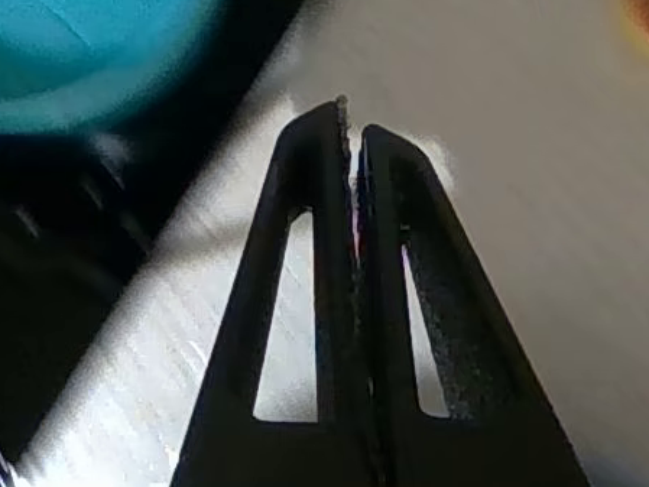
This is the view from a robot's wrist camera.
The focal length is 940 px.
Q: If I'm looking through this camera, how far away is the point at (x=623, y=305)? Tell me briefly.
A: Looks like 26.8 cm.
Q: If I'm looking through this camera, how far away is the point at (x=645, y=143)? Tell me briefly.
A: Looks like 26.7 cm.
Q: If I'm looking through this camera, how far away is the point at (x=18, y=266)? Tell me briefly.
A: Looks like 26.8 cm.
